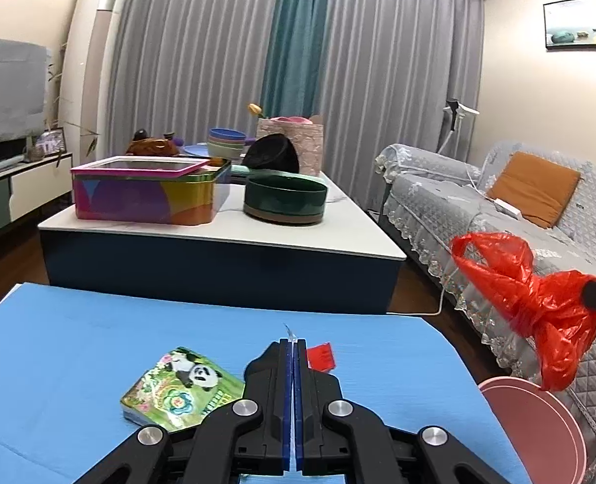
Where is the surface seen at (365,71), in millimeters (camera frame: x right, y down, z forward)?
(493, -1273, 1953)

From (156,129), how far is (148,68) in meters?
0.493

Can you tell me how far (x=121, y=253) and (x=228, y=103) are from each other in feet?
6.177

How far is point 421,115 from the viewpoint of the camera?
2.110m

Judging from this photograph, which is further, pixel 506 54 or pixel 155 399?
pixel 506 54

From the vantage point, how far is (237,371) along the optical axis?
305 millimetres

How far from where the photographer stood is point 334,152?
2.167 m

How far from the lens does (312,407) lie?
0.079 m

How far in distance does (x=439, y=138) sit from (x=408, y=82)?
0.516 metres

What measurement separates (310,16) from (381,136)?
3.459 feet

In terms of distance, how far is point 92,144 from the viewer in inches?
57.67

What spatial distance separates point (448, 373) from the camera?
336 millimetres

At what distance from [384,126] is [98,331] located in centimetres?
225.3

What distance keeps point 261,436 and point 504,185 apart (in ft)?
5.783

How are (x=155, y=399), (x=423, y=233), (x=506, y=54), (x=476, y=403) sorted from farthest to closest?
(x=506, y=54)
(x=423, y=233)
(x=476, y=403)
(x=155, y=399)

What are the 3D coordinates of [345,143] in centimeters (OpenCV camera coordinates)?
(34.9, -73.1, 214.5)

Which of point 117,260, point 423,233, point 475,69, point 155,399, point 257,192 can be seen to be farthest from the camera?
point 475,69

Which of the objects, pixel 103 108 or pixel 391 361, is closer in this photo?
pixel 391 361

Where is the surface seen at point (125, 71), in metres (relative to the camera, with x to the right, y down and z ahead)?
(-1.273, -1.325, 1.747)

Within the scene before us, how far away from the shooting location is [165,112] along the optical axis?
1922 millimetres

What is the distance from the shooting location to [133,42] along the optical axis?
5.460 ft

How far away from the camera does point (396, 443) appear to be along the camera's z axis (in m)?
0.066

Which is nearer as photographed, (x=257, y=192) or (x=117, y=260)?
(x=117, y=260)
